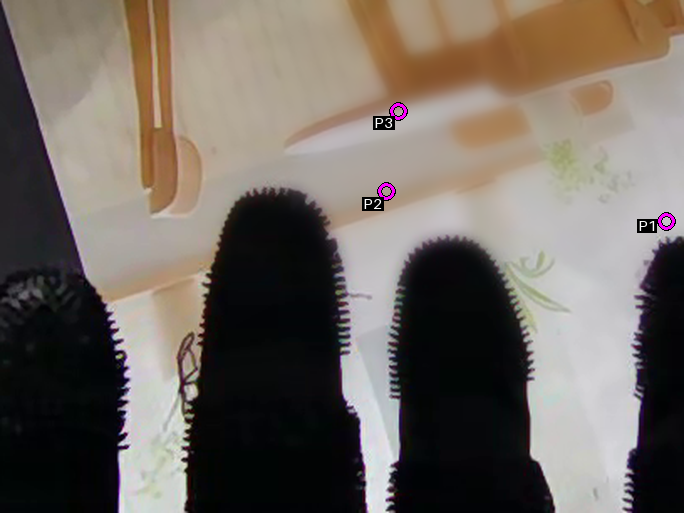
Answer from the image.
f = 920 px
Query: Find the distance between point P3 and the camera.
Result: 23.6 in.
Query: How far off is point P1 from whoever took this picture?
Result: 26.4 in.
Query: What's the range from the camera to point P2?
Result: 23.2 in.
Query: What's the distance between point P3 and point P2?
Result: 2.2 in.
